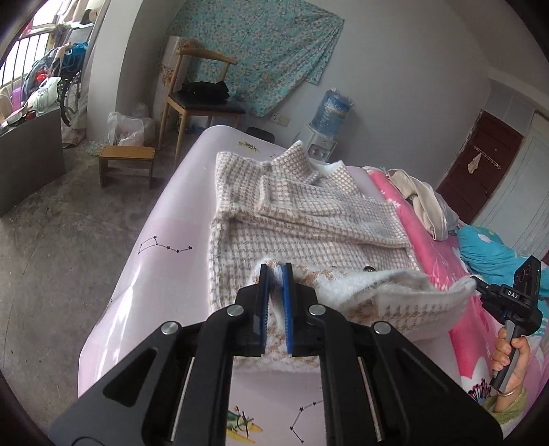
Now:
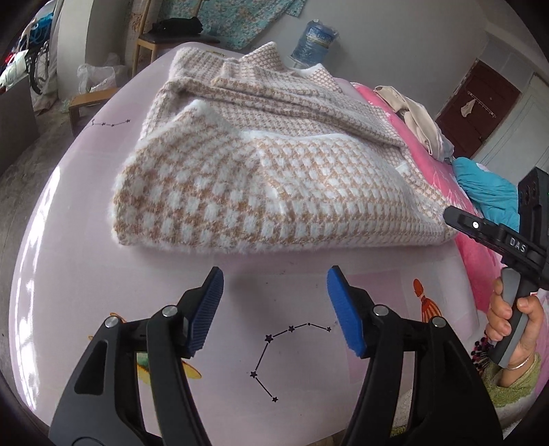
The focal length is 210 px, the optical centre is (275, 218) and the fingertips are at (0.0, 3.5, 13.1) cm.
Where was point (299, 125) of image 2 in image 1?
[325, 250]
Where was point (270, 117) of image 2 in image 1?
[302, 244]
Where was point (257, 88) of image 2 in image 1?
[293, 218]
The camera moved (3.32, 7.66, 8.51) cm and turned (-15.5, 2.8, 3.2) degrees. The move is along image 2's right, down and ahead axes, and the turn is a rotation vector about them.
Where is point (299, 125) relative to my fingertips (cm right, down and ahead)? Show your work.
Same point in image 1: (325, 250)
Lens distortion: too large to triangulate
Estimated depth ~ 24.5 cm
Right of the camera ~ 3.0 cm
Down from the camera ~ -11.8 cm
Offset = (right, down, depth) - fingertips = (3.0, -11.8, 24.5) - (0.0, 3.5, 13.1) = (3.0, -15.3, 11.4) cm
Between the fingers? no
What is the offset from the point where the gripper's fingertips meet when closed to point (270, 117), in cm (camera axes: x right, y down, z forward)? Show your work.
Same point in image 1: (302, 244)
Lens distortion: too large to triangulate
Estimated depth ~ 23.2 cm
Right of the camera ~ -0.6 cm
Down from the camera ~ -12.2 cm
Offset = (right, down, depth) - fingertips = (-0.6, -12.2, 23.2) - (0.0, 3.5, 13.1) = (-0.6, -15.7, 10.1) cm
Between the fingers? no
